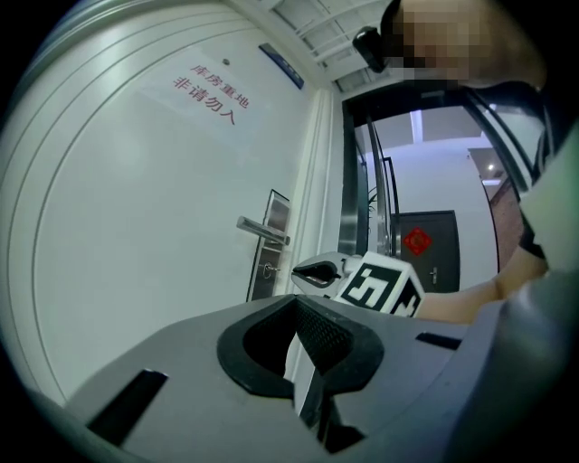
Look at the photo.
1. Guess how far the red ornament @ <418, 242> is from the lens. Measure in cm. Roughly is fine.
253 centimeters.
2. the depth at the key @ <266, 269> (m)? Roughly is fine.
0.32 meters.
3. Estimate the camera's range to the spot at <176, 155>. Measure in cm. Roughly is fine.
19 centimeters.
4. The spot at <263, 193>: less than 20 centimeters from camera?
Nope.
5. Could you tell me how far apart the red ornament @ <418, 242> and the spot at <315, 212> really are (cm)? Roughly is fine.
362 centimeters.
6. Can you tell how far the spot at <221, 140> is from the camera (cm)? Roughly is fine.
25 centimeters.
